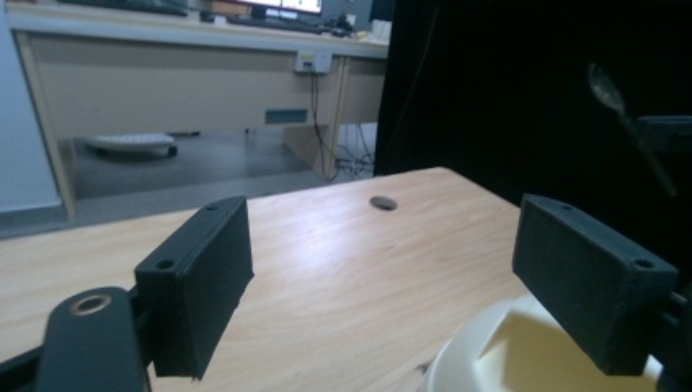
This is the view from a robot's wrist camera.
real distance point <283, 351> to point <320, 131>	1562 mm
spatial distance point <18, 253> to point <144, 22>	1091 mm
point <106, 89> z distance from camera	1212 mm
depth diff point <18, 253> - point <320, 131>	-1432 mm
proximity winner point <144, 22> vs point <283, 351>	point <283, 351>
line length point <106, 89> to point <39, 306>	1137 mm
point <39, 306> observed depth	329 mm
